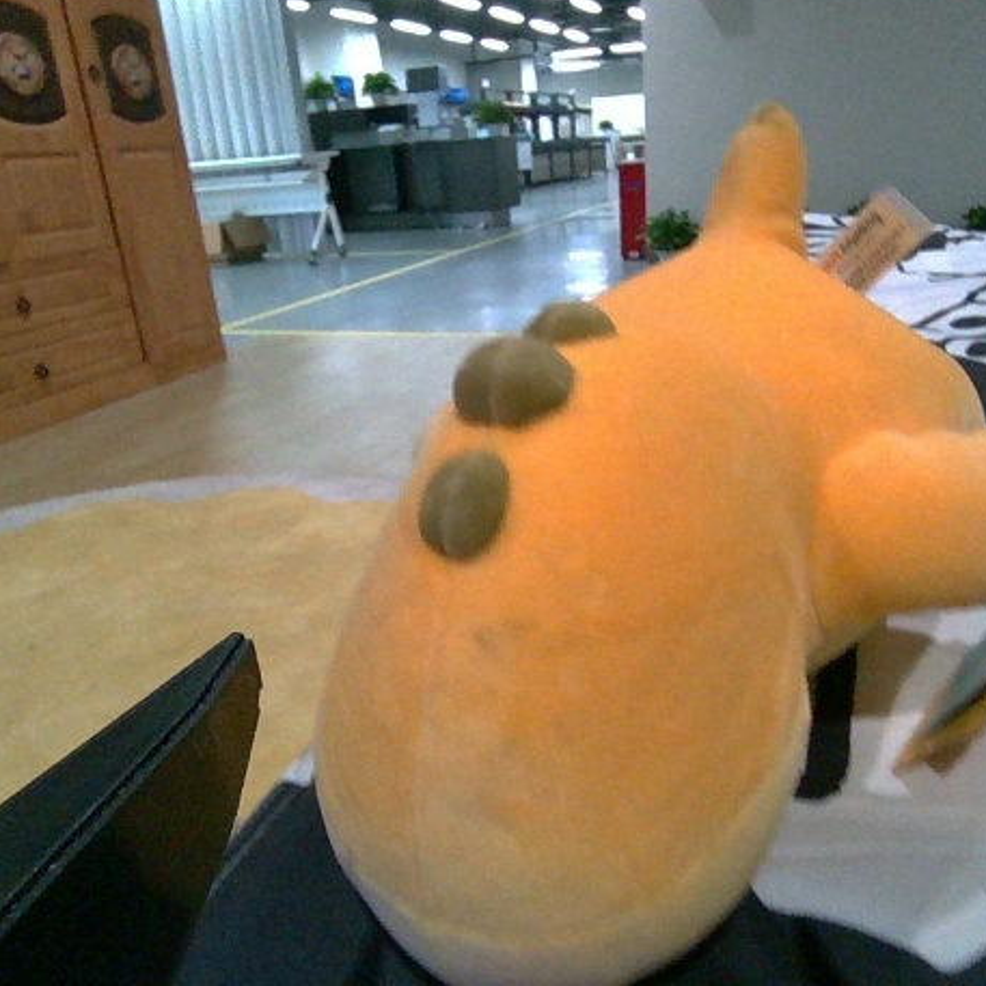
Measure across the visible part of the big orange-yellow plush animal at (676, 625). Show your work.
Physical size: about 10.2 cm
Edge pixels: (459, 368), (800, 772)
Size in the image = sqrt((800 - 459)^2 + (772 - 368)^2) = 529 px
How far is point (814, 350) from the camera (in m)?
0.21
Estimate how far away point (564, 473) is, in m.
0.15
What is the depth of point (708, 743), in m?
0.15
